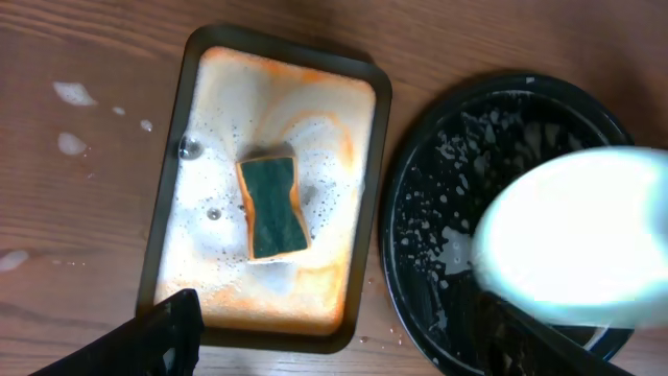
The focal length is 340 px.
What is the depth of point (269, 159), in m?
0.30
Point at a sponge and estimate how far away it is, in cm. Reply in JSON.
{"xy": [273, 204], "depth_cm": 30.3}
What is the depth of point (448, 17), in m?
0.38
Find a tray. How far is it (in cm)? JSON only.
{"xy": [418, 251], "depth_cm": 36.3}
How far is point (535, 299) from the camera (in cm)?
34.7
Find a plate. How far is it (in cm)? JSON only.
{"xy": [585, 230], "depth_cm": 32.9}
